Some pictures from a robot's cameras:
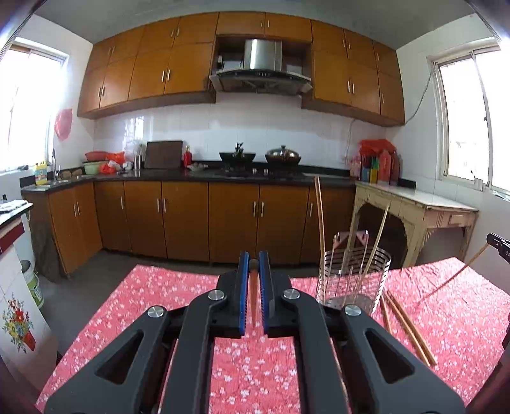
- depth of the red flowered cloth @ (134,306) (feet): 1.0
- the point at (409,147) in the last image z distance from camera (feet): 5.0
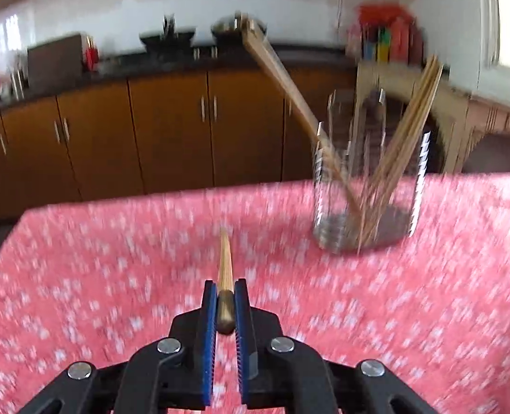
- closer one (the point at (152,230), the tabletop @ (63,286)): tabletop @ (63,286)
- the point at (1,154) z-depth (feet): 3.7
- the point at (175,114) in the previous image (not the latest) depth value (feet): 5.8
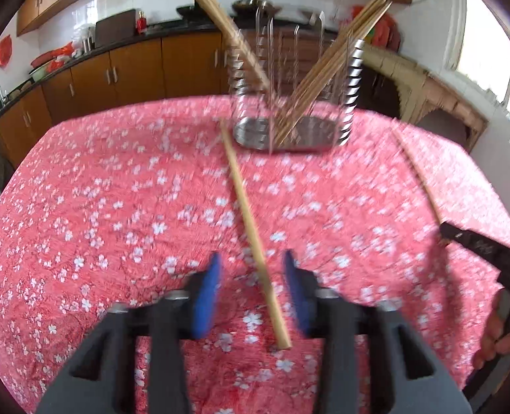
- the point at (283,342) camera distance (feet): 0.3
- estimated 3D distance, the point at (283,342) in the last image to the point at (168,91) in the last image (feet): 4.8
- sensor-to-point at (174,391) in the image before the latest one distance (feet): 0.2
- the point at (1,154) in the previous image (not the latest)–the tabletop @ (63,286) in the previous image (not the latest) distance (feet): 5.0
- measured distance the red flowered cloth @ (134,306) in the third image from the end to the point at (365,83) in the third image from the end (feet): 7.3
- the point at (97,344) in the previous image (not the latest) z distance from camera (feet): 0.7
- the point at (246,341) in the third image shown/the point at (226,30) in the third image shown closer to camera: point at (246,341) in the third image shown
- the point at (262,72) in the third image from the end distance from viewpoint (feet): 4.3
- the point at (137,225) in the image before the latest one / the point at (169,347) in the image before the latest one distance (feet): 1.0
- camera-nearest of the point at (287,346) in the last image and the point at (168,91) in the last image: point at (287,346) in the last image
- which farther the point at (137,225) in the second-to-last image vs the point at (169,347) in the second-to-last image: point at (137,225) in the second-to-last image
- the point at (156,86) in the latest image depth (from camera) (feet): 3.5
